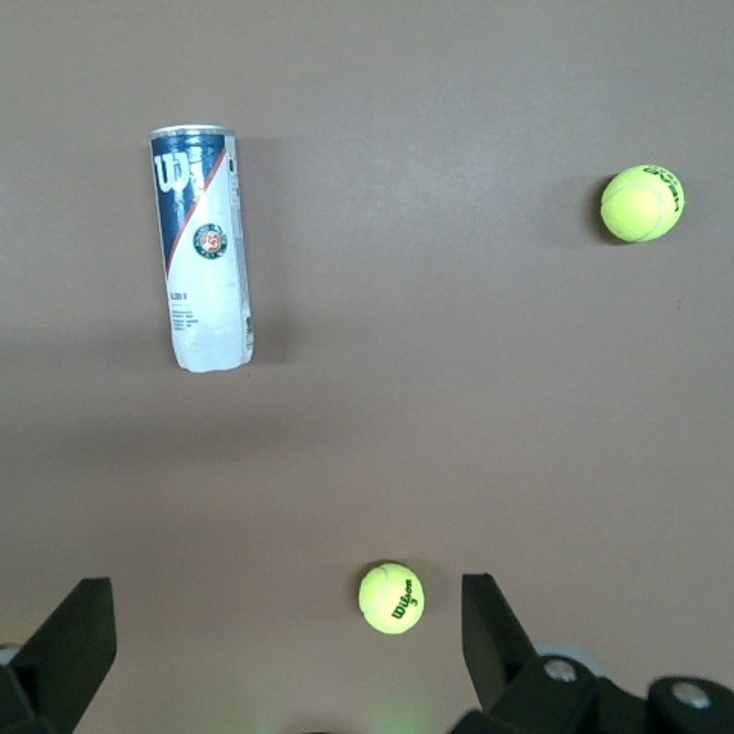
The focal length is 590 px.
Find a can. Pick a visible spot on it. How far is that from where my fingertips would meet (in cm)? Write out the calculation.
Where the fingertips would meet: pixel (288, 584), depth ≈ 16.4 cm
Can: pixel (193, 156), depth ≈ 48.7 cm
Forward = object depth - fingertip depth = 48.7 - 16.4 = 32.3 cm
Right of the fingertips ≈ -10.0 cm
Down from the fingertips ≈ -23.5 cm
Straight-line distance = √(forward² + right² + down²) = √(32.3² + (-10.0)² + (-23.5)²) = 41.2 cm
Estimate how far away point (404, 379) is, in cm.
60.0
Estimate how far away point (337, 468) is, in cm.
62.2
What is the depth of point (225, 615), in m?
0.662
